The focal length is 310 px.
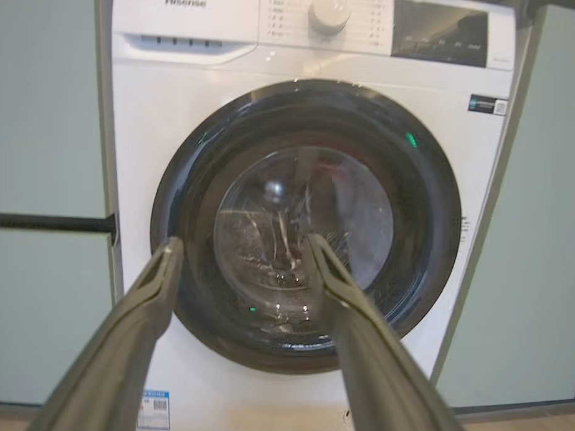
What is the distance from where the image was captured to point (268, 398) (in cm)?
60.8

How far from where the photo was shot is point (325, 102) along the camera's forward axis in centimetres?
43.2

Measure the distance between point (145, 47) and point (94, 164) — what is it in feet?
0.61

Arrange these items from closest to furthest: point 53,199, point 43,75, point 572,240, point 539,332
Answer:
point 43,75
point 53,199
point 572,240
point 539,332

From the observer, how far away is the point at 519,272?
0.63 metres

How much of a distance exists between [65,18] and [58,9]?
0.55 inches

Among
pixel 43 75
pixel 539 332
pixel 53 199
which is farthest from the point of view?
pixel 539 332

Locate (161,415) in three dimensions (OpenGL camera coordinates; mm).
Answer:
(-254, -406, -589)

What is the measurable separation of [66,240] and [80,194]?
86 mm

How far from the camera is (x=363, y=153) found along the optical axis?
0.48 m

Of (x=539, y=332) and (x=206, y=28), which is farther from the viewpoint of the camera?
(x=539, y=332)

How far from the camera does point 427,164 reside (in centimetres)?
48.0

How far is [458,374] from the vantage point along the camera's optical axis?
692mm

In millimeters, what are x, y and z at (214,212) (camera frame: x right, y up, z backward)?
(-116, 4, -477)

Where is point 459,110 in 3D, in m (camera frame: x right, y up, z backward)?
(0.265, 0.163, -0.494)

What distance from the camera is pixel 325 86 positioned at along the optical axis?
423 mm

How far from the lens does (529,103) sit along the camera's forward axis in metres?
0.53

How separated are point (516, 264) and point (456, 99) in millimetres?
354

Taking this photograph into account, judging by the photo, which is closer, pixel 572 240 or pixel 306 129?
pixel 306 129

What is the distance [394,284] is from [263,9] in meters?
0.48

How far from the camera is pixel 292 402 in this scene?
2.032ft

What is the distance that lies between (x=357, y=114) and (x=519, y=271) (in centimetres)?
46.7

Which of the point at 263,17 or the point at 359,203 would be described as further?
the point at 359,203
